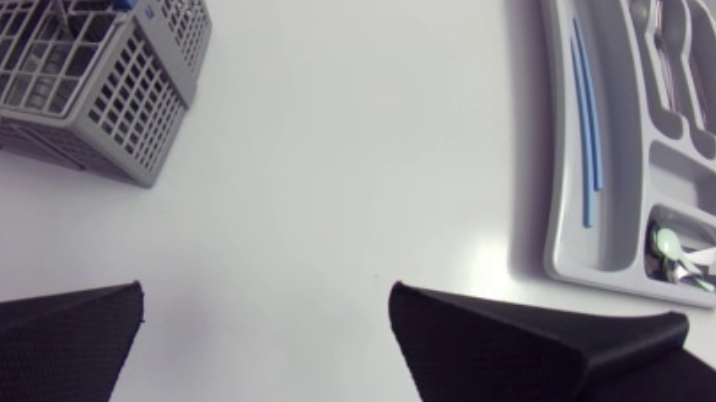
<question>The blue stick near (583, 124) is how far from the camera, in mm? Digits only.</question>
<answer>301</answer>
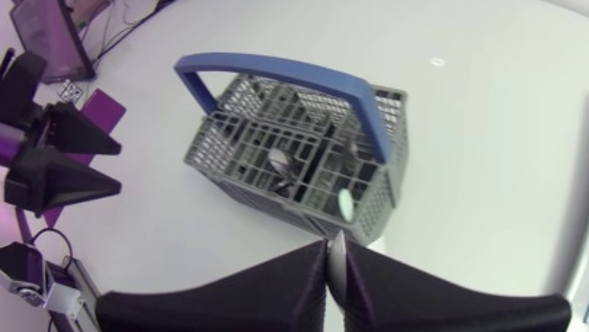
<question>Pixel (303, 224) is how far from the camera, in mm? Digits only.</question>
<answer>391</answer>
